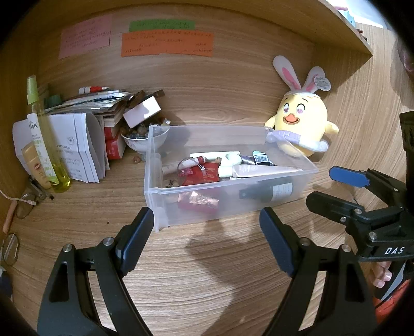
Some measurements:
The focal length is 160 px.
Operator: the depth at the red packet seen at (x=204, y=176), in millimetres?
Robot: 274 mm
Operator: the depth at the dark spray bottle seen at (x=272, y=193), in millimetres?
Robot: 212 mm
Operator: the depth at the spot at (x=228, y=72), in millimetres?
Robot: 335 mm
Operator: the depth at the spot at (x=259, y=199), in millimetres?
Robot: 214 mm
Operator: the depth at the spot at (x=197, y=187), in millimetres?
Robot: 160 mm
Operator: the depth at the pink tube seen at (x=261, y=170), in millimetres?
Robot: 254 mm
